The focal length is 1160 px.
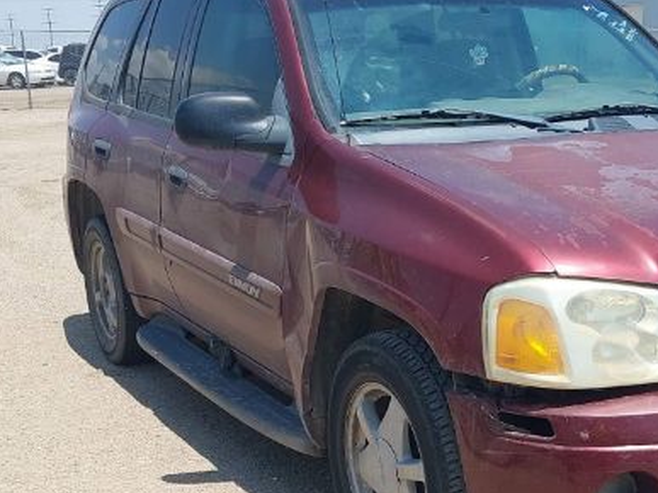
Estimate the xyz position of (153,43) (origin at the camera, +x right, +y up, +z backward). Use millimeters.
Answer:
(-782, 914, -5480)

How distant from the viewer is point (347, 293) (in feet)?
11.8

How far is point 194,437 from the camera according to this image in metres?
5.08

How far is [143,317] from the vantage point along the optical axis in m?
5.91

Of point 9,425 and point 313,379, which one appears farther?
point 9,425

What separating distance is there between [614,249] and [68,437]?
10.0 ft

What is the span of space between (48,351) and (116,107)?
163cm

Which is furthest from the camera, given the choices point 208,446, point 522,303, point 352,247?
point 208,446

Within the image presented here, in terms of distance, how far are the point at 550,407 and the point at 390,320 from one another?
0.81 m

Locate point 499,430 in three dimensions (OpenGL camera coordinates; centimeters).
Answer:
(42, -46, -286)

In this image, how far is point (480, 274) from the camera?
293 centimetres

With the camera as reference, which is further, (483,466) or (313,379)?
(313,379)

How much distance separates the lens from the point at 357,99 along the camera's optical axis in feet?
12.9

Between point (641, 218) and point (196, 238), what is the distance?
84.9 inches

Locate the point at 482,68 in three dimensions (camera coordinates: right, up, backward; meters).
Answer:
(0.55, 0.63, -4.17)

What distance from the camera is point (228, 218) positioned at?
4.36 meters

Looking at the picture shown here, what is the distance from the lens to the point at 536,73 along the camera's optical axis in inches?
168

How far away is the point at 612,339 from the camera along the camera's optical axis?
2.78m

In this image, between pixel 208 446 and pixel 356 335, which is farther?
pixel 208 446

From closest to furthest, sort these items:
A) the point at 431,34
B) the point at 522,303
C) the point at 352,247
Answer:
the point at 522,303
the point at 352,247
the point at 431,34

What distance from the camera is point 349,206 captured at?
352cm

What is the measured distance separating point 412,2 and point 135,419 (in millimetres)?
2330

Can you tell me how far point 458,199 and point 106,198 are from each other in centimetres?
309
